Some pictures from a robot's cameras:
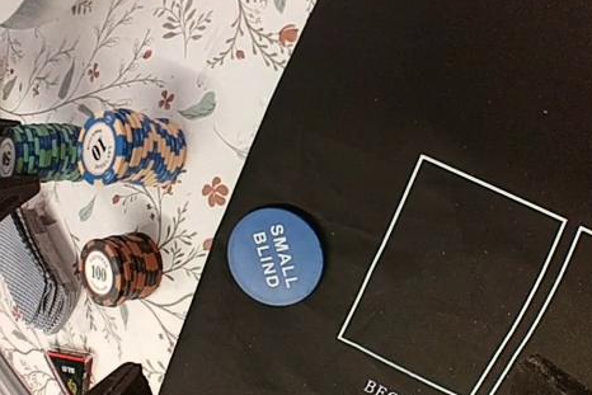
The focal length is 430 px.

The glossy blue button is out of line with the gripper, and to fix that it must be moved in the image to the right.
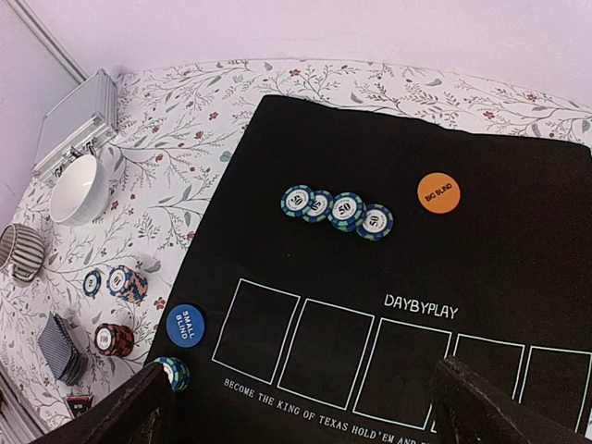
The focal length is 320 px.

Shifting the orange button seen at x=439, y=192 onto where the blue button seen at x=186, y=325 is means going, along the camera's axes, 27.6 cm to the left, 14.7 cm down and 0.3 cm forward.
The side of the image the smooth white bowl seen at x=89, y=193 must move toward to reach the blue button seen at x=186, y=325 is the right.
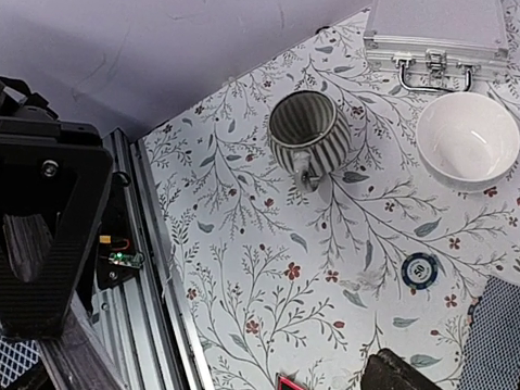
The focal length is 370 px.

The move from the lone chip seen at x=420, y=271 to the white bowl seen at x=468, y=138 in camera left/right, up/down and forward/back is 7.9 cm to the right, 14.3 cm up and 1.8 cm forward.
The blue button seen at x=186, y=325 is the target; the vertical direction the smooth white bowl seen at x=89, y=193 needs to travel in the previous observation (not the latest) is down.
